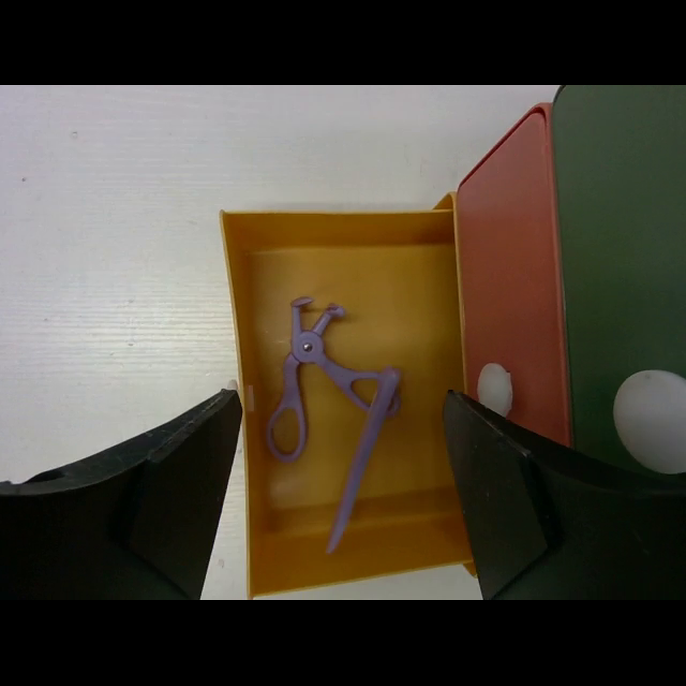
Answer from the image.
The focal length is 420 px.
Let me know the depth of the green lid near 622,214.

Approx. 0.103 meters.

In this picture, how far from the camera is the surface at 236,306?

Approx. 0.198 meters.

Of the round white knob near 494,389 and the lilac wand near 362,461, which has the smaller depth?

The round white knob.

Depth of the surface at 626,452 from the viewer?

Approx. 0.104 meters.

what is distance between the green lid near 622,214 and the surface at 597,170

Approx. 0.015 meters.

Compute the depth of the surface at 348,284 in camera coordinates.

Approx. 0.263 meters.

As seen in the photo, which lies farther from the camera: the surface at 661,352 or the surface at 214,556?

The surface at 214,556.

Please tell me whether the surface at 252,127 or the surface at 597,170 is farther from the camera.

The surface at 252,127.

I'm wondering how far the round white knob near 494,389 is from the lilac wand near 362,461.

Approx. 0.122 meters.

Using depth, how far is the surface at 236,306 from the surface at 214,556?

Approx. 0.156 meters.

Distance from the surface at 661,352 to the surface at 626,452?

Approx. 0.027 meters.

